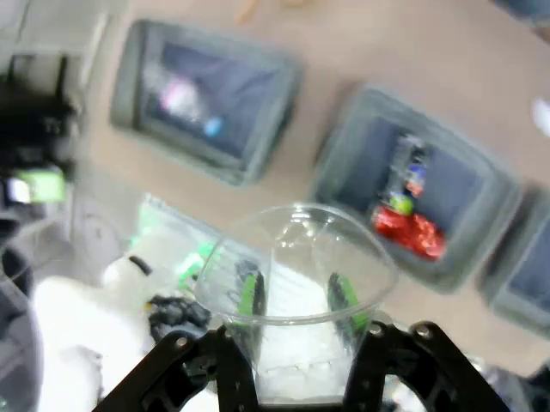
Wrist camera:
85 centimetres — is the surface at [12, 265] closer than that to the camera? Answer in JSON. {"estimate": false}
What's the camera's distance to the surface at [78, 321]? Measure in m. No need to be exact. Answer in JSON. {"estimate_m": 0.44}
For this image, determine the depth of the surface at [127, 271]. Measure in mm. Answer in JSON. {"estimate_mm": 574}
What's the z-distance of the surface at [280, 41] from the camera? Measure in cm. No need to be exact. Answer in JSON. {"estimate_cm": 46}
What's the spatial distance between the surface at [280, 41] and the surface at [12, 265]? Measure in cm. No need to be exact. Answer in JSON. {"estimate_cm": 235}
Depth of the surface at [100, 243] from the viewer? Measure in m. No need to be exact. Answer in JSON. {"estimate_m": 1.89}
